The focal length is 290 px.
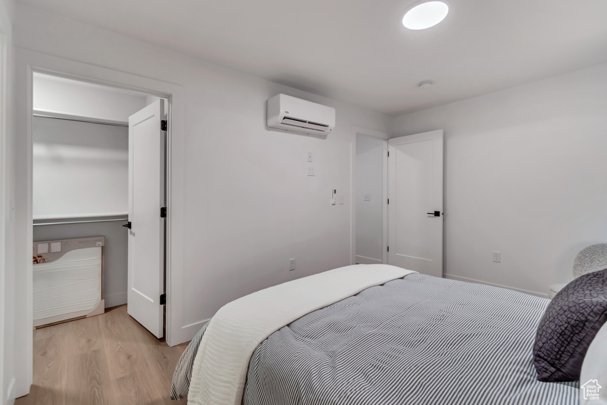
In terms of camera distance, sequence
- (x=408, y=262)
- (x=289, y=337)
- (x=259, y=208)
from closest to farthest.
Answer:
(x=289, y=337)
(x=259, y=208)
(x=408, y=262)

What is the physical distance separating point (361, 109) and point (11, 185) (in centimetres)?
352

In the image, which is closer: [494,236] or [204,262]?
[204,262]

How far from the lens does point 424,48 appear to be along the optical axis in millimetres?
2330

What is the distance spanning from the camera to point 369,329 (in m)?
1.29

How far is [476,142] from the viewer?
137 inches

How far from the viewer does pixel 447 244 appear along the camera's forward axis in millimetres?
3771

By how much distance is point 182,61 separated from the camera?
2.40 metres

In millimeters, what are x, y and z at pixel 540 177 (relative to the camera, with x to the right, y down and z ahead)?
(2470, -259, 3012)

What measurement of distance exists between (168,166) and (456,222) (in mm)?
3365

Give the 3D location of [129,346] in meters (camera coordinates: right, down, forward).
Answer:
(-1.40, 1.16, 2.33)

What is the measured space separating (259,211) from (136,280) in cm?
135

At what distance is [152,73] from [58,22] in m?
0.58

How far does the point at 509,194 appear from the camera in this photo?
10.6 ft

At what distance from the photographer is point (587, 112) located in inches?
108

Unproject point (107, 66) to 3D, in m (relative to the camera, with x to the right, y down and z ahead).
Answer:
(-1.40, -0.97, 2.07)

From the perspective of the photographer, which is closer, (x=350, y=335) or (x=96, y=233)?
(x=350, y=335)

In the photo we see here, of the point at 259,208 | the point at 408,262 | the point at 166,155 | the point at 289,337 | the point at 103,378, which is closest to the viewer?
the point at 289,337

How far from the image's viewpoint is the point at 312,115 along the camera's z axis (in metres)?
3.08

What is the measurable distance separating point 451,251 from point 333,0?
3.21 metres

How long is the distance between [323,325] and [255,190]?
180cm

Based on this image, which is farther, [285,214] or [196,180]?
[285,214]

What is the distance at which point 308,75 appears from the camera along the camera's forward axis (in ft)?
9.42
